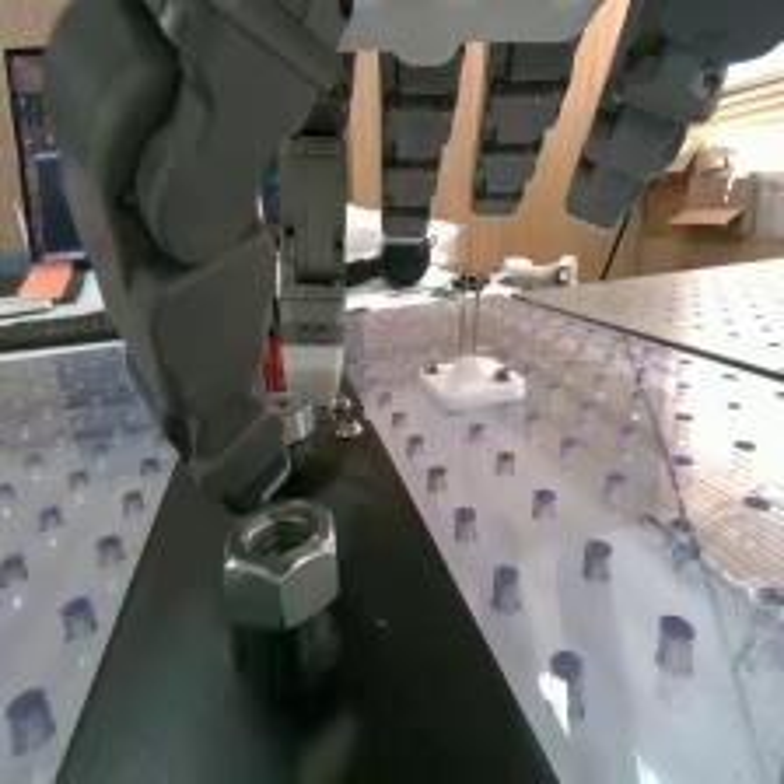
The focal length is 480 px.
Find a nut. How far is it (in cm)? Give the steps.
Pixel: (281, 561)
Endpoints: (225, 567), (337, 567)
Size in pixels = 337 - 225 = 112 px
Physical size ≈ 1.8 cm
Distance from the camera = focal length · physical size / size in pixels = 480 · 1.8 / 112 = 7.7 cm
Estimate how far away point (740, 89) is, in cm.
261.5
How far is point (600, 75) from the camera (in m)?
2.749
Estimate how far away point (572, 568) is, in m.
0.114
